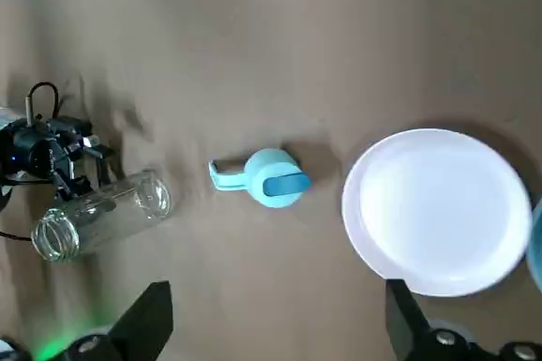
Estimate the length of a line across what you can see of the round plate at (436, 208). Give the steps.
Physical span ~ 18.5 cm
Opposite edges: (351, 171), (523, 252)
Span in pixels = sqrt((523 - 351)**2 + (252 - 171)**2) = 190 px
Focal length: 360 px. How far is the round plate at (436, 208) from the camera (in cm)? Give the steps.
Depth = focal length * physical span / span in pixels = 360 * 18.5 / 190 = 35.1 cm
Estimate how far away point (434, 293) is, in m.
0.395
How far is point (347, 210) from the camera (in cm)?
41.4
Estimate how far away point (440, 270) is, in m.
0.399
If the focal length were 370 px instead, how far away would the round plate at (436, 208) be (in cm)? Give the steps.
Depth = focal length * physical span / span in pixels = 370 * 18.5 / 190 = 36.0 cm
